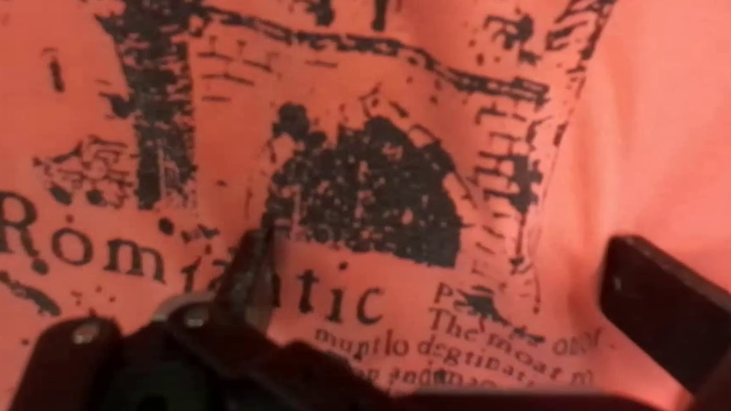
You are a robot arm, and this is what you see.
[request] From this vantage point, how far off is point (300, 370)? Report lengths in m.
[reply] 0.092m
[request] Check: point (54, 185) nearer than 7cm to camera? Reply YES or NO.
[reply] NO
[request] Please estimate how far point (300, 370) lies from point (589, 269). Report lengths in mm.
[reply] 95mm
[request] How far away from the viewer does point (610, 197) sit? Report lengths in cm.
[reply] 15.3cm
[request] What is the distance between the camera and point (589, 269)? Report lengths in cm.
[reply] 16.1cm
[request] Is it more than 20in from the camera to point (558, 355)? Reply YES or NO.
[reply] NO
